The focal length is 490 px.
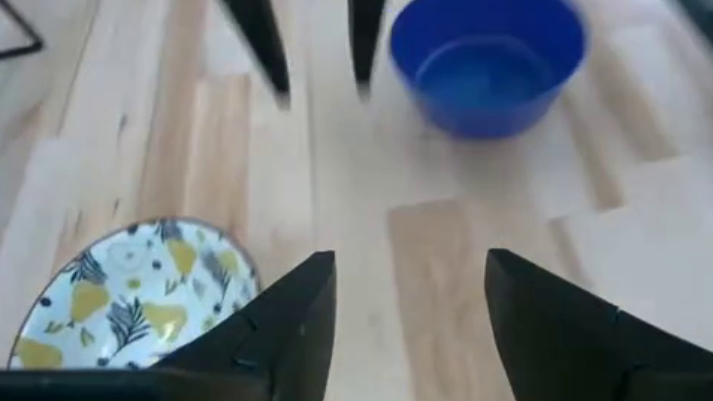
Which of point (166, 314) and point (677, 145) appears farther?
point (677, 145)

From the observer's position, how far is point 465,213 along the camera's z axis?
0.288 meters

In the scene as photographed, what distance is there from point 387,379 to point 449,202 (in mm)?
109

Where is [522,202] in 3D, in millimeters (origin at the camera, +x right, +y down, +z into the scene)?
(99, 1, 285)

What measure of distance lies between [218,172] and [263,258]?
79 millimetres

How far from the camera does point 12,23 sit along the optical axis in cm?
48.6

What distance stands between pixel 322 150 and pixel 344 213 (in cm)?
5.4

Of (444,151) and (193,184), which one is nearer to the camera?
(444,151)

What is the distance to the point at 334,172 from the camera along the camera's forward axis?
12.66 inches

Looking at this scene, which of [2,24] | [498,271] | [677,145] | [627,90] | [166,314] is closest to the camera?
[498,271]

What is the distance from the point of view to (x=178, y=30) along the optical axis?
17.07 inches

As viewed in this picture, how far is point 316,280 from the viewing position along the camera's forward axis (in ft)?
0.288

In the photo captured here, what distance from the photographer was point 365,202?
0.999ft

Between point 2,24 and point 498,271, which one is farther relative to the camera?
point 2,24

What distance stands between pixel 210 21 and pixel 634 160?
0.360 metres

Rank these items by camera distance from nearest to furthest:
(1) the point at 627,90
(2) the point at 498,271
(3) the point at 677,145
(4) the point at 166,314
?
(2) the point at 498,271 → (4) the point at 166,314 → (3) the point at 677,145 → (1) the point at 627,90

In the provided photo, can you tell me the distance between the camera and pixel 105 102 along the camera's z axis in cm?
39.9

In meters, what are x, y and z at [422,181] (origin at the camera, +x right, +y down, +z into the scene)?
(0.042, -0.012, 0.305)

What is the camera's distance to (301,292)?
82mm

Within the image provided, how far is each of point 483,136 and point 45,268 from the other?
0.975 ft

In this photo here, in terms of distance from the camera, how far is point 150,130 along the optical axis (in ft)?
1.223

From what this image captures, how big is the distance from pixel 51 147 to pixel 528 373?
407 mm

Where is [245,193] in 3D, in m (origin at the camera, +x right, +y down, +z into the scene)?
(-0.073, -0.005, 0.325)
